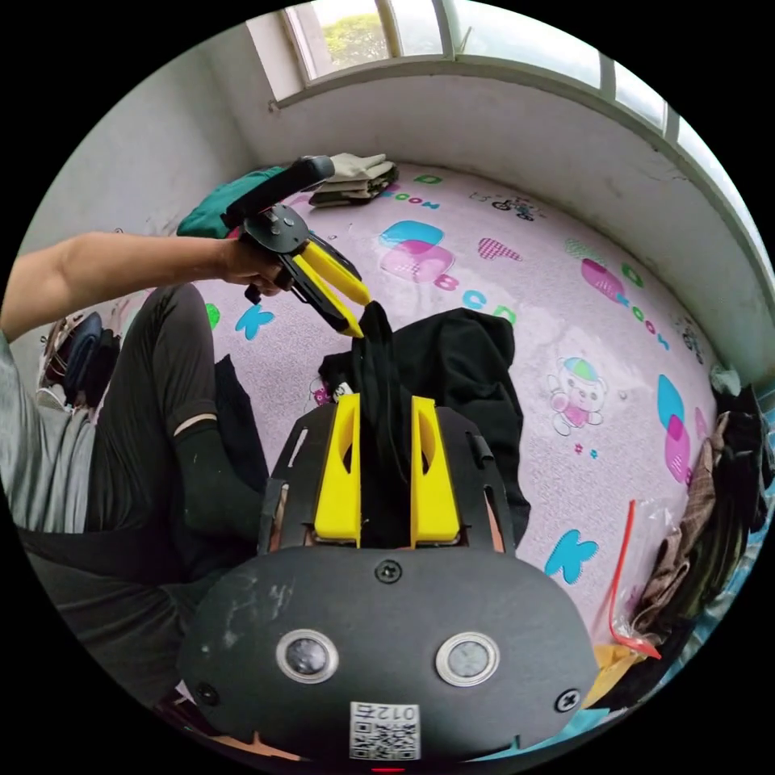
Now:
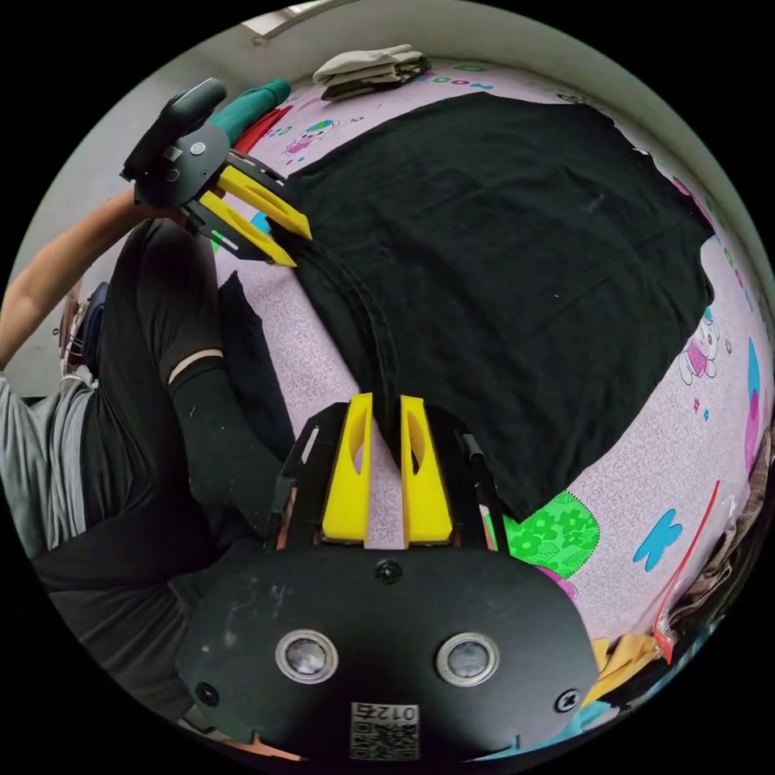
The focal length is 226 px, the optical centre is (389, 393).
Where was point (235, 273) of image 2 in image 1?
[228, 357]
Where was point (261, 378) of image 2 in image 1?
[248, 440]
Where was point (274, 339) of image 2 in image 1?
[259, 414]
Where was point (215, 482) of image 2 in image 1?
[211, 510]
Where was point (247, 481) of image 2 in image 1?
[239, 509]
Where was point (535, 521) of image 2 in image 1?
hidden
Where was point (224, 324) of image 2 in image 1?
[219, 396]
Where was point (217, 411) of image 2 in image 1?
[214, 460]
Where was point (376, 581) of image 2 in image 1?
on the gripper
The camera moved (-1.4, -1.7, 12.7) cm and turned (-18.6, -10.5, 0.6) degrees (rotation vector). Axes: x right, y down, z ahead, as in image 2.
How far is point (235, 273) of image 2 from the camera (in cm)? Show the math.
Same point in image 1: (228, 357)
Lens distortion: too large to triangulate
Estimated depth ~ 29.0 cm
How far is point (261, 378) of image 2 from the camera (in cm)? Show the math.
Same point in image 1: (248, 440)
Lens distortion: too large to triangulate
Estimated depth ~ 24.3 cm
